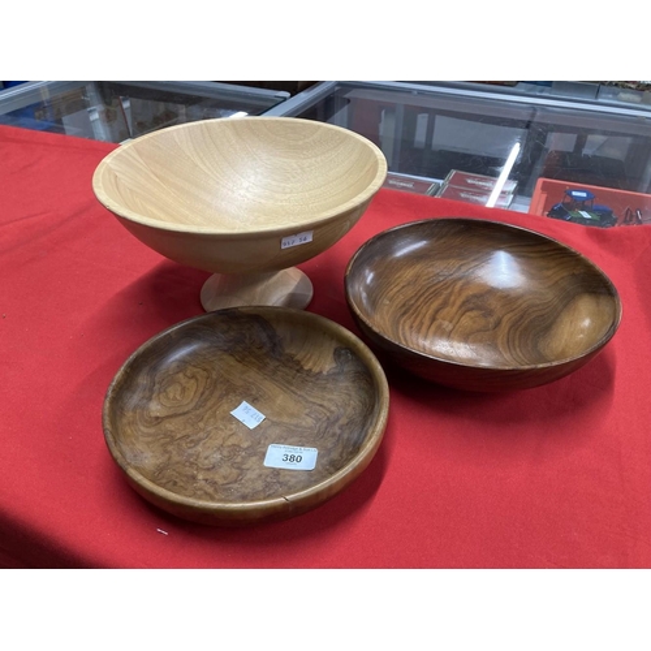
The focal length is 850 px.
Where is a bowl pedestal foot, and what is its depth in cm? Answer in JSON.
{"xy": [258, 289], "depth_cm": 84.6}
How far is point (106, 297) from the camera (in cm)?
89.4
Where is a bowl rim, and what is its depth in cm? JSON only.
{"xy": [242, 233], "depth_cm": 70.1}
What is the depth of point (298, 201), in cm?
88.1
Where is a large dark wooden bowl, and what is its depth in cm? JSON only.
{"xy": [220, 445], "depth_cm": 71.4}
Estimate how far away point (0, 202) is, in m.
1.064
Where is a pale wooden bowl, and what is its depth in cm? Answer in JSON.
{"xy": [244, 198], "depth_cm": 89.4}
